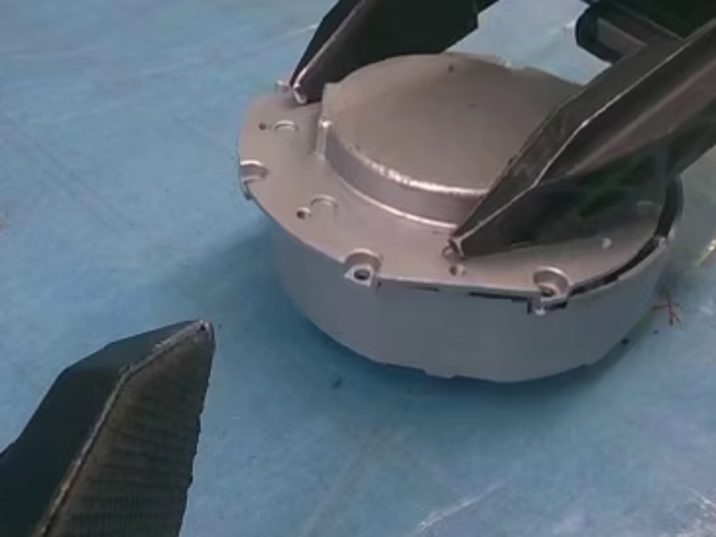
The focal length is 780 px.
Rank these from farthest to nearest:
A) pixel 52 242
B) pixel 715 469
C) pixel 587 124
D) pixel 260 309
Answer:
pixel 52 242
pixel 260 309
pixel 715 469
pixel 587 124

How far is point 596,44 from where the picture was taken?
0.19 meters

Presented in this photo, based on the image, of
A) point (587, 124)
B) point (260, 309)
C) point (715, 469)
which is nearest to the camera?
point (587, 124)

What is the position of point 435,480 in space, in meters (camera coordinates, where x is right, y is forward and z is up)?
(0.015, 0.152, -0.042)

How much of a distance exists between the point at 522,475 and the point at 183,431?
0.268ft

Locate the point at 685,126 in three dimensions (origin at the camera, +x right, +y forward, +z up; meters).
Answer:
(0.058, 0.135, 0.025)

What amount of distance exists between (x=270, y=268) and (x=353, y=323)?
0.05 metres

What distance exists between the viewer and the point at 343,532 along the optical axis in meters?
0.14

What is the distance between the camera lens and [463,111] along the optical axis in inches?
6.46

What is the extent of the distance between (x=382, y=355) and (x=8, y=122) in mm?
168

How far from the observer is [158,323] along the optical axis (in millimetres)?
186

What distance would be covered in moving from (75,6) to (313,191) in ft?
0.74

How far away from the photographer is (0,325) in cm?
18.6

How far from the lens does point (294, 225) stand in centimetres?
14.7

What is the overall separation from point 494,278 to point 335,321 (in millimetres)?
34

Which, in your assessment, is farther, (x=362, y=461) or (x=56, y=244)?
(x=56, y=244)

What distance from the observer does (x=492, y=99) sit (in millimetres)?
168

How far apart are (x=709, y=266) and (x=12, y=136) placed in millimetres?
212

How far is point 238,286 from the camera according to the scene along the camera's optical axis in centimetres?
19.5

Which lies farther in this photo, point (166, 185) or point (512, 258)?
point (166, 185)

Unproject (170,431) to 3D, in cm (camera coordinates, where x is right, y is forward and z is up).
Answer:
(-2.2, 9.0, -1.9)

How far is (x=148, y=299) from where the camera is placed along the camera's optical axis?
19.2cm
